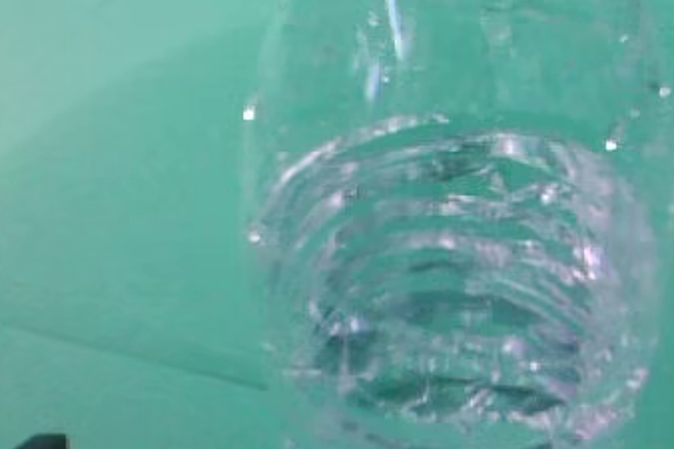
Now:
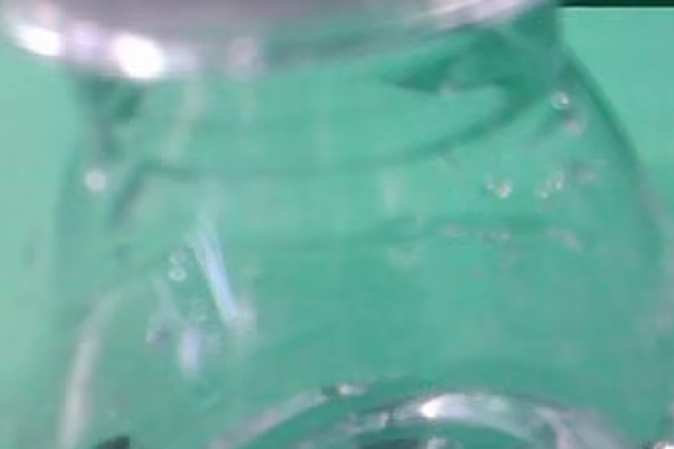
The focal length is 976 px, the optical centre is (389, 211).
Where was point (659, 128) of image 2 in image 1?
out of view
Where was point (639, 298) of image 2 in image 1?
[605, 92]
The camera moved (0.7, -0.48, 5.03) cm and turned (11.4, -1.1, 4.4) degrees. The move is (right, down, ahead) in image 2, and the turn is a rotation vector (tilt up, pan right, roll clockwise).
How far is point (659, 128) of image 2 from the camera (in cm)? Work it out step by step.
In image 1: out of view, so can't triangulate
Depth ~ 34.3 cm
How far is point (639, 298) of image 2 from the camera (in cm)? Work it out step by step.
In image 1: (605, 92)
Lens distortion: small
Without the rotation = (605, 92) rotated by (-11.4, 1.1, -4.4) degrees = (621, 270)
Disparity in y = 270 - 298 = -28 px
Pixels from centre = 270 - 211 = 59 px
Depth = (focal length * move down - pixels from centre * move ahead) / disparity = (976 * (-0.48) - 59 * 5.03) / (-28) = (-468.48 - 296.77) / (-28) = -765.25 / (-28) = 27.3 cm
